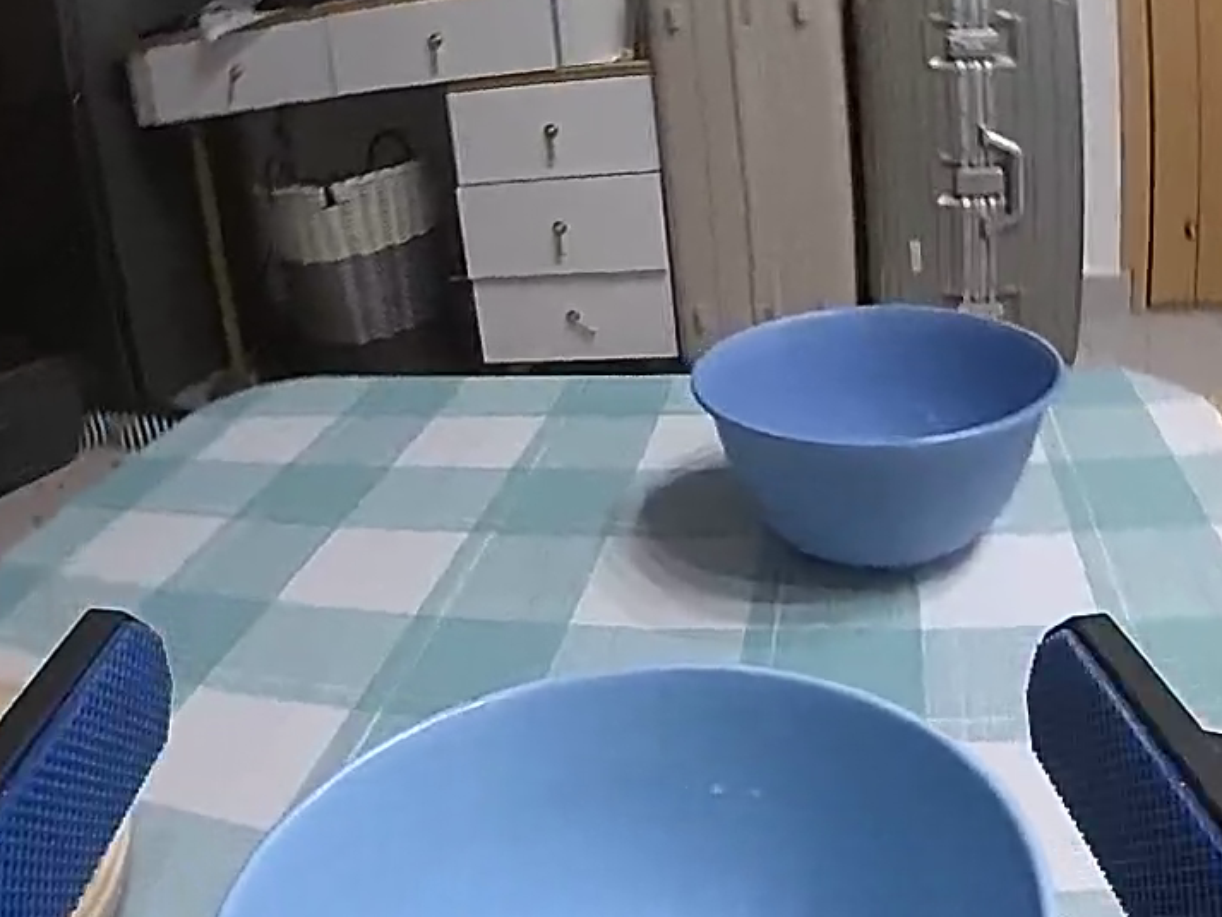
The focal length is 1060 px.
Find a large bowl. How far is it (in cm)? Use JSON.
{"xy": [869, 386], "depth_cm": 52.5}
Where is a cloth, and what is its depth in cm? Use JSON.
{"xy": [345, 556], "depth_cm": 51.7}
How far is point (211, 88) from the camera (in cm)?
176.4
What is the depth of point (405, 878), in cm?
22.8
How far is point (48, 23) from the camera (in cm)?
175.5
